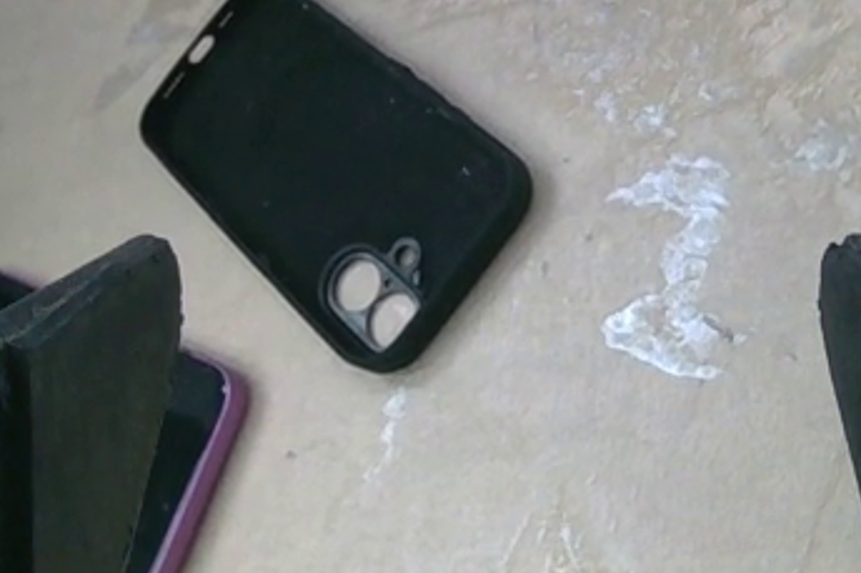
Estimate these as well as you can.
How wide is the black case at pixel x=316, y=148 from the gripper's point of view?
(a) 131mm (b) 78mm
(b)
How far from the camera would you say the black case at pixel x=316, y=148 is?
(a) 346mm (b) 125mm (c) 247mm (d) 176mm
(a)
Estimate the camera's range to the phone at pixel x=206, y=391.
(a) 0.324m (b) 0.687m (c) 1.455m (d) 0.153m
(a)
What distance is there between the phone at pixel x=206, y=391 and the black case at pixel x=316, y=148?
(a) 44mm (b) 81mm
(b)
